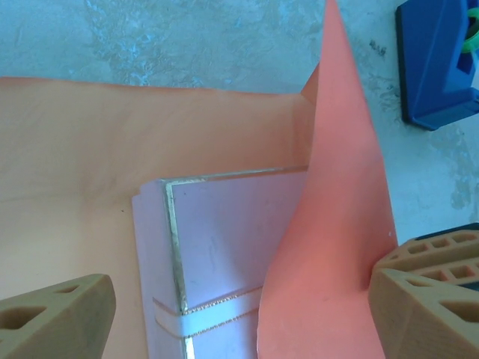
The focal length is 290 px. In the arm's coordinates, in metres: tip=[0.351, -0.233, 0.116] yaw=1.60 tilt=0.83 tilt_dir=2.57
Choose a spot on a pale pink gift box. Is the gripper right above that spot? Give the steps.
Pale pink gift box: at (224, 247)
Going straight down, the gripper lands at: (201, 274)
Gap right in the picture ≈ 0.010 m
Gap up in the picture ≈ 0.011 m
Picture right, in the arm's axes = (cos(yaw), sin(yaw)) = (cos(1.60), sin(1.60)) = (-0.029, 1.000)
Picture up, in the arm's axes = (-sin(yaw), cos(yaw)) = (-1.000, -0.029)
Move = gap right · picture right + gap up · picture up = 0.010 · (-0.029, 1.000) + 0.011 · (-1.000, -0.029) = (-0.011, 0.010) m
Target = tip + move = (0.351, -0.233) + (-0.011, 0.010) = (0.340, -0.223) m
Distance to move = √((-0.011)² + 0.010²) = 0.015 m
Lined up (within 0.02 m)? 0.015 < 0.02, so yes
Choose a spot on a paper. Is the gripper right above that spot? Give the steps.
Paper: at (97, 142)
Going straight down, the gripper lands at: (201, 274)
Gap right in the picture ≈ -0.037 m
Gap up in the picture ≈ 0.068 m
Picture right, in the arm's axes = (cos(yaw), sin(yaw)) = (cos(1.60), sin(1.60)) = (-0.029, 1.000)
Picture up, in the arm's axes = (-sin(yaw), cos(yaw)) = (-1.000, -0.029)
Move = gap right · picture right + gap up · picture up = -0.037 · (-0.029, 1.000) + 0.068 · (-1.000, -0.029) = (-0.067, -0.039) m
Target = tip + move = (0.351, -0.233) + (-0.067, -0.039) = (0.284, -0.272) m
Distance to move = √((-0.067)² + (-0.039)²) = 0.078 m
Lined up (within 0.02 m)? 0.078 ≥ 0.02, so no
